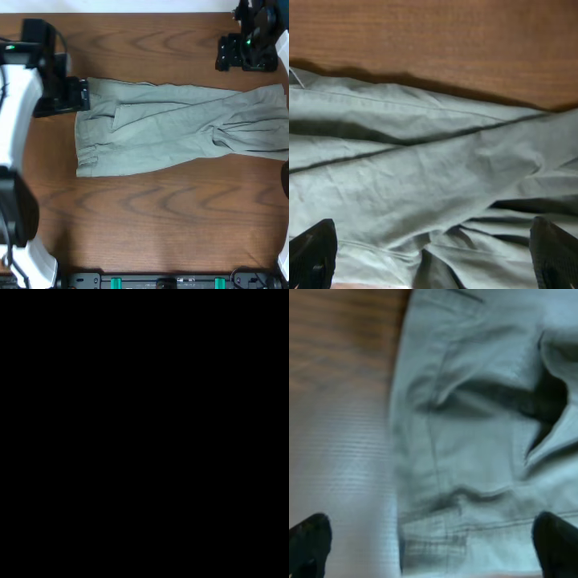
Which object, the point at [410, 558] or the shorts at [511, 450], has more distance to the camera? Answer: The point at [410, 558]
I'm trying to figure out if the point at [441, 548] or the point at [416, 303] is closer to the camera. Which? Answer: The point at [416, 303]
From this vantage point, how far off is the point at [318, 316]? Answer: 180 mm
Tell me how far it is between the point at [318, 316] and the shorts at [511, 450]. Answer: 165 mm
I'd like the distance from the camera to the point at [303, 515]. Answer: 226 mm
Tell me the distance from the camera to the point at [347, 412]. Answer: 204 mm
What's the camera's distance to the point at [568, 505]? Answer: 216 mm
So how far is the point at [441, 548] from the point at [416, 303]? Answer: 191 mm
